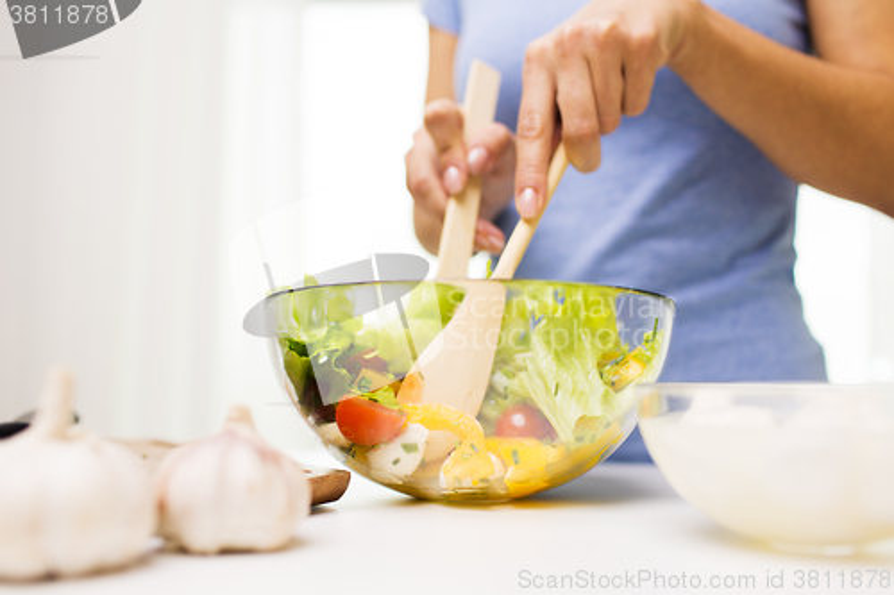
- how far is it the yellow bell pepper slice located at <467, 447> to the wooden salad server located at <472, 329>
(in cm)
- 6.1 centimetres
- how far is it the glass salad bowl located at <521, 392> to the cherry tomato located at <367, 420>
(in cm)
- 8.1 centimetres
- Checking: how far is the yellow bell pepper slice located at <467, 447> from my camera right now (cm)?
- 51.8 centimetres
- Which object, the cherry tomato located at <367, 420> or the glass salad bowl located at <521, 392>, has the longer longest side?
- the glass salad bowl
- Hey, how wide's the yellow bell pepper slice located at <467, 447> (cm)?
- 2.9 centimetres
